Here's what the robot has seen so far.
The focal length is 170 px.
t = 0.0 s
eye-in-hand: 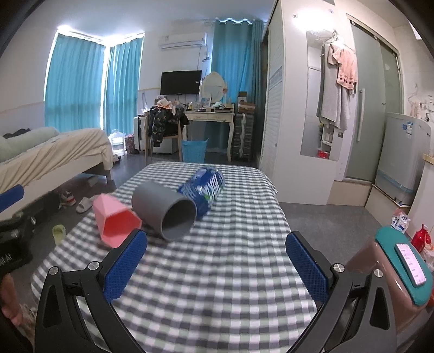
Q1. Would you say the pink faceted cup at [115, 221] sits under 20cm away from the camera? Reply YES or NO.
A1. NO

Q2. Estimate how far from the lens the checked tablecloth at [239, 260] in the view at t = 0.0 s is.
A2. Approximately 21cm.

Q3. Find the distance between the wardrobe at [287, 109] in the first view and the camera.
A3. Somewhere near 109cm.

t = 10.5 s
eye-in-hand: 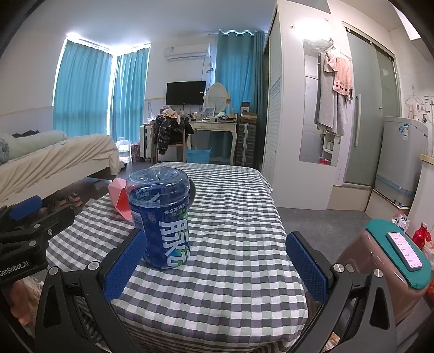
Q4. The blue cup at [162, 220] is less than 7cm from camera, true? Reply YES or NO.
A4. NO

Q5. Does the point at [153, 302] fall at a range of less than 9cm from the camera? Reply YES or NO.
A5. NO

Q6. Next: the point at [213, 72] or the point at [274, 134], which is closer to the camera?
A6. Looks like the point at [274, 134].

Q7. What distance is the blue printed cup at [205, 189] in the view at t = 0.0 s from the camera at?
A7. About 28cm from the camera.

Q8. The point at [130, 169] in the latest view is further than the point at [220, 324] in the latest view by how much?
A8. 220cm farther.

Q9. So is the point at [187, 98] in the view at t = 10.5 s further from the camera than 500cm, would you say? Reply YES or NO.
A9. NO

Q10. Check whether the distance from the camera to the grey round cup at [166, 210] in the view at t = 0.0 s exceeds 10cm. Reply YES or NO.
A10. YES

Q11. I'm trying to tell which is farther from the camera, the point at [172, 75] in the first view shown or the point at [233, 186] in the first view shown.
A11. It's the point at [172, 75] in the first view shown.

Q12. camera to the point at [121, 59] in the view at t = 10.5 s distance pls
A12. Around 261cm.

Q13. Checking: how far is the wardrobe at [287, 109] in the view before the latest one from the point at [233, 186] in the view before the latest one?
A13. Around 99cm.

